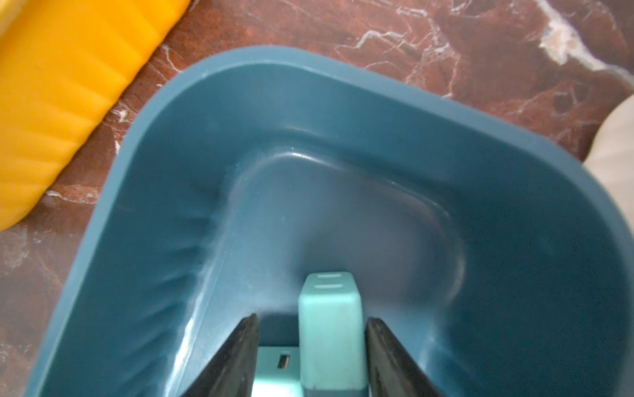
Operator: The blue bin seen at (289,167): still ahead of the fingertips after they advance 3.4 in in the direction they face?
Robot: No
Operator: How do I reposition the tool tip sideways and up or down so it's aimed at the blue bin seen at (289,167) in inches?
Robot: Left by 1 in / up by 2 in
